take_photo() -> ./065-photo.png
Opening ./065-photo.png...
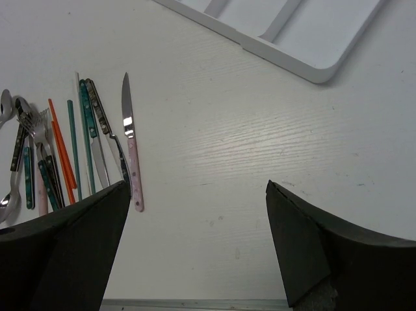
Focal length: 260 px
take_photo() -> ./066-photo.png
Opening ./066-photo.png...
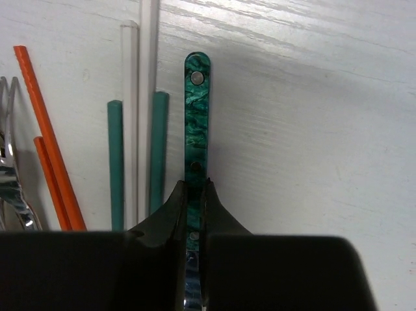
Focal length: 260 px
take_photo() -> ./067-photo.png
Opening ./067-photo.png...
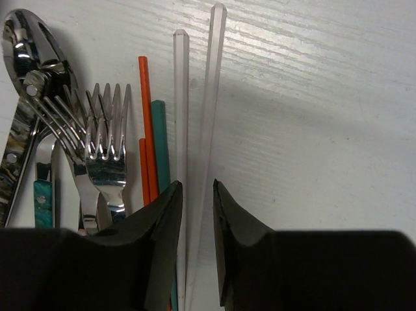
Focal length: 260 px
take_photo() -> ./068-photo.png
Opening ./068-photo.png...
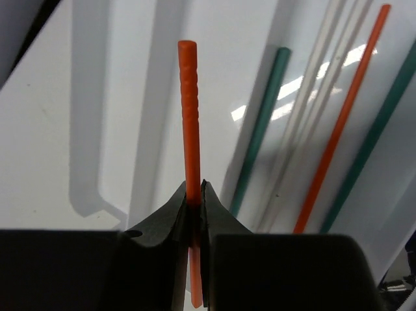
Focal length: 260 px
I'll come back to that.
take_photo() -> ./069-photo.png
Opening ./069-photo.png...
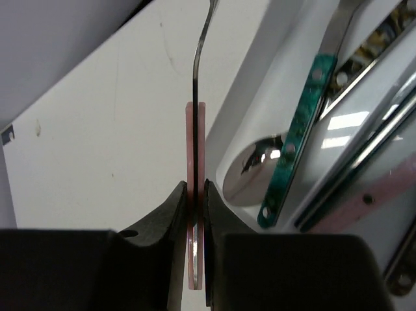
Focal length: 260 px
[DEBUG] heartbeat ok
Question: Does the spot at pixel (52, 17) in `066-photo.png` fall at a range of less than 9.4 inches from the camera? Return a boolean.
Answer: true

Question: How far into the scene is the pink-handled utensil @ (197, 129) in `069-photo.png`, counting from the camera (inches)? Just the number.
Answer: 4.7

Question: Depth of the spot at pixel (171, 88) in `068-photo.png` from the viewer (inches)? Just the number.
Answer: 8.2

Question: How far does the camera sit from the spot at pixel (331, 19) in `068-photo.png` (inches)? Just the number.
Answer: 5.7

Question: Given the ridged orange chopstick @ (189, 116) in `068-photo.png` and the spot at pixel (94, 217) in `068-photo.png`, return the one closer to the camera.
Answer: ridged orange chopstick @ (189, 116) in `068-photo.png`

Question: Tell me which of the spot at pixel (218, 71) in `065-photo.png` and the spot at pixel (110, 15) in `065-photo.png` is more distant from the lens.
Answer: spot at pixel (110, 15) in `065-photo.png`

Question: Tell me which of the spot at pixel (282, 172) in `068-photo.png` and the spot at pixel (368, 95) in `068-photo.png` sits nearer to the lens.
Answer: spot at pixel (368, 95) in `068-photo.png`

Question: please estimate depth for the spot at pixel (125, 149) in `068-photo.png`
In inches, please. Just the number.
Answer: 10.0

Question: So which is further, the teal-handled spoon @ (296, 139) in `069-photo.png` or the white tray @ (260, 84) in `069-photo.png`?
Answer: white tray

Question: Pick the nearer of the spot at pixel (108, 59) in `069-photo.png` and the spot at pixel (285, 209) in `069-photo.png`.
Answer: spot at pixel (285, 209) in `069-photo.png`

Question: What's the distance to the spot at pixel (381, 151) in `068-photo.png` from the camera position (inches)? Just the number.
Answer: 5.9

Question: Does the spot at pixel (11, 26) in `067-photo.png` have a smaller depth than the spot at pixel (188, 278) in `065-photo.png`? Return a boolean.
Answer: true

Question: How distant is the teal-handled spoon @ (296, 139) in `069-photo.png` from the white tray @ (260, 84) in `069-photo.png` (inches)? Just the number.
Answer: 2.1

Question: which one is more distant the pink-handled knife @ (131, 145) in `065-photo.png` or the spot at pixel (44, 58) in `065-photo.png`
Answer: spot at pixel (44, 58) in `065-photo.png`

